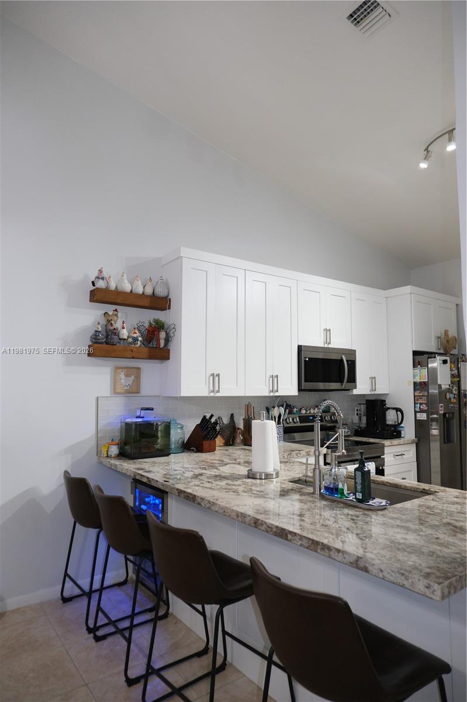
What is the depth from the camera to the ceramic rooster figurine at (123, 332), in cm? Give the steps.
Edges: (122, 319), (124, 344)
Actual size across the view ≈ 19.0 cm
Apparent size = √((124 - 122)² + (344 - 319)²) = 25 px
Focal length ≈ 450 px
Distance = focal length · actual size / apparent size = 450 · 19.0 / 25 = 342.0 cm
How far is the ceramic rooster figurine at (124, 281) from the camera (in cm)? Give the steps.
Edges: (123, 272), (123, 292)
Actual size across the view ≈ 14.9 cm
Apparent size = 292 - 272 = 20 px
Distance = focal length · actual size / apparent size = 450 · 14.9 / 20 = 335.2 cm
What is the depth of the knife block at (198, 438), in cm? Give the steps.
Edges: (185, 442), (216, 442)
Actual size across the view ≈ 24.7 cm
Apparent size = 216 - 185 = 31 px
Distance = focal length · actual size / apparent size = 450 · 24.7 / 31 = 358.5 cm
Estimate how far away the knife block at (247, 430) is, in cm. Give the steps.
Edges: (247, 417), (246, 446)
Actual size across the view ≈ 25.7 cm
Apparent size = √((247 - 246)² + (446 - 417)²) = 29 px
Distance = focal length · actual size / apparent size = 450 · 25.7 / 29 = 398.8 cm
